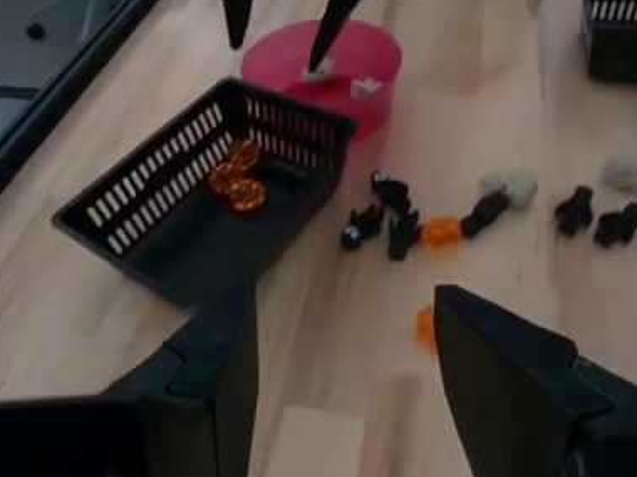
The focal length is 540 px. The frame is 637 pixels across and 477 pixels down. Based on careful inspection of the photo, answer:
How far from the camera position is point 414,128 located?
396 mm

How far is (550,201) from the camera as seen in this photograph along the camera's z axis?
337mm

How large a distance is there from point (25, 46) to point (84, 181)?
224.1 centimetres

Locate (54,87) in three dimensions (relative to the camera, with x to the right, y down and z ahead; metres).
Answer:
(-0.221, -0.127, 0.452)

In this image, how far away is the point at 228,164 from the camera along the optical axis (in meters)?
0.38

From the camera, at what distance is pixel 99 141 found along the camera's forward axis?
42.4cm

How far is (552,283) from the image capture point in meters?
0.30

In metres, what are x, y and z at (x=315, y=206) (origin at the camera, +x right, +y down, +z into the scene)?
(-0.002, -0.020, 0.334)

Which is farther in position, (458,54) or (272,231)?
(458,54)

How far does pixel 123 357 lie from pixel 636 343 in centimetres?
26.8

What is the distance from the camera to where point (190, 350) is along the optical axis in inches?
2.90

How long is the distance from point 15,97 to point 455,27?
1964 millimetres

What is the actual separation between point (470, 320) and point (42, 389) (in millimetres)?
273

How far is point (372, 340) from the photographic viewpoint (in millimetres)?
289

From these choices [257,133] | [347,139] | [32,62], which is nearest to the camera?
[347,139]

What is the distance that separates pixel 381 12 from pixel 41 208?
34.4cm

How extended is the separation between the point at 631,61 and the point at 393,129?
179 mm

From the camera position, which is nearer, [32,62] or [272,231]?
[272,231]

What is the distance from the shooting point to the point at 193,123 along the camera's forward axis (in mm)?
364

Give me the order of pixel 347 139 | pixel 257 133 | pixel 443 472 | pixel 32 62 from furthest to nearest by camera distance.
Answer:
pixel 32 62 > pixel 257 133 > pixel 347 139 > pixel 443 472

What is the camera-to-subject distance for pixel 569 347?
0.265ft

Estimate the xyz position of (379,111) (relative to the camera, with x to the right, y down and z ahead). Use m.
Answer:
(0.044, -0.091, 0.384)

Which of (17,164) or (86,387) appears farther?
(17,164)
